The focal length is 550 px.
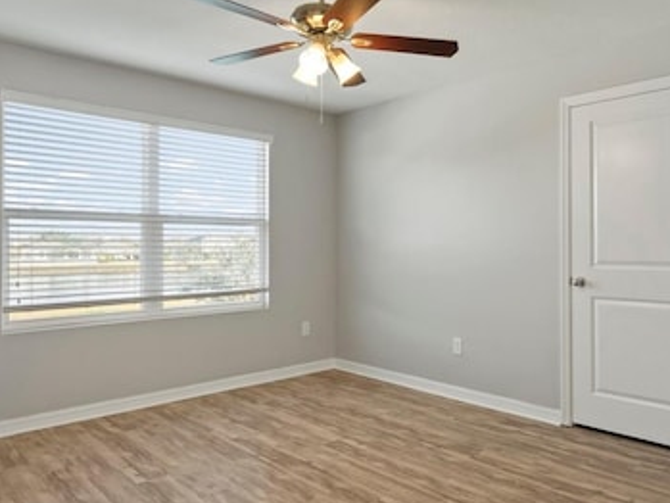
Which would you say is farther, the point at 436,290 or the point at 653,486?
the point at 436,290

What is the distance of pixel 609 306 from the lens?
3205 mm

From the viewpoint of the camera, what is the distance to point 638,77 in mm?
3064

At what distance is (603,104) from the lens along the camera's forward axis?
10.6 feet

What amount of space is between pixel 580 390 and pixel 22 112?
4.05 metres

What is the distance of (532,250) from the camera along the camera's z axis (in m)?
3.68

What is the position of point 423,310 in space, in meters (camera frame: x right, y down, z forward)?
(0.76, 0.49, 4.56)

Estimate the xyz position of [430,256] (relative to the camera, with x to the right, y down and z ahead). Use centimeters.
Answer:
(82, 4, 450)

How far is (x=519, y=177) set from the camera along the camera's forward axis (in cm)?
378

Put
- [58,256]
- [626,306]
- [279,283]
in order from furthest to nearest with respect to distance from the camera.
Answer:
[279,283] → [58,256] → [626,306]

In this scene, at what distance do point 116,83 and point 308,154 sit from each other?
1.68 m

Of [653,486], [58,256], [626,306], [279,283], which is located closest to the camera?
[653,486]

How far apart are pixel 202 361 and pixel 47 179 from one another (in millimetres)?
1737

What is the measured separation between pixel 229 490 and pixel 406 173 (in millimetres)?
2893

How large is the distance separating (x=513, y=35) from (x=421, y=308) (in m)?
2.27

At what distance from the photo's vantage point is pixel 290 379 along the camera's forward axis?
507cm

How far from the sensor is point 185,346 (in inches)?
182

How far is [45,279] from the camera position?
13.2 ft

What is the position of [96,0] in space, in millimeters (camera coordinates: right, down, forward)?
(-1215, -1318, 3161)

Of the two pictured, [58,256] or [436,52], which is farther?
[58,256]

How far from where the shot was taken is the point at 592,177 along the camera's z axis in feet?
10.8

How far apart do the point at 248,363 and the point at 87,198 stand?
1.82m

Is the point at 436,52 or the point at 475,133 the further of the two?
the point at 475,133
